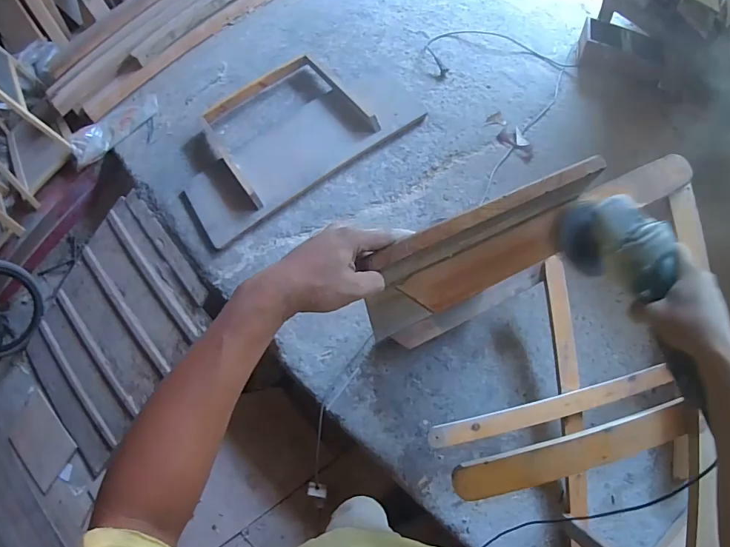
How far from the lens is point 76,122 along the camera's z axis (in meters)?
1.609

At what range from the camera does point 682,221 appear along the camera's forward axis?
0.533 meters

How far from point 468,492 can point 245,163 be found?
118.6 cm

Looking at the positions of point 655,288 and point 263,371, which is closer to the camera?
point 655,288

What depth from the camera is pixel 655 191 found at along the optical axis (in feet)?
1.718

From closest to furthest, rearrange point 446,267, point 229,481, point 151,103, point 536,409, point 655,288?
point 655,288 → point 446,267 → point 536,409 → point 229,481 → point 151,103

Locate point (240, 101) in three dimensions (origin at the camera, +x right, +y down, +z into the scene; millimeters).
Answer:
(-451, -614, 1535)

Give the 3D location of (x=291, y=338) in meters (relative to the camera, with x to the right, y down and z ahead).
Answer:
(-0.198, 0.172, 1.217)

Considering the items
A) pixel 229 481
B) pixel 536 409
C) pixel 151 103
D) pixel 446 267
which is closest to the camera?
pixel 446 267

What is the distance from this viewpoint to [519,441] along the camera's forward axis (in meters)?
1.066

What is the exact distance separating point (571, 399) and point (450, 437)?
29.5 cm

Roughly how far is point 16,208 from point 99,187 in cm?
41.5

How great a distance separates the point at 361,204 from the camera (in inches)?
52.09

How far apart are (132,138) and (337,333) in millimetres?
1139

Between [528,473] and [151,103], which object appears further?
[151,103]

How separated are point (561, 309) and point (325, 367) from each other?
611 mm

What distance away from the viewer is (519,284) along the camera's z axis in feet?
3.597

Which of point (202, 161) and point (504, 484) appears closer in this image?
point (504, 484)

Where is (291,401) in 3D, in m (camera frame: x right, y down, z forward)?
(-0.234, 0.403, 1.410)

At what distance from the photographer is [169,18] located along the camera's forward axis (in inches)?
65.03

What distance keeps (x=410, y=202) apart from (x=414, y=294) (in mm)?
852

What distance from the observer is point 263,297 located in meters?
0.355

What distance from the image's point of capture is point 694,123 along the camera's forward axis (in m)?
1.321
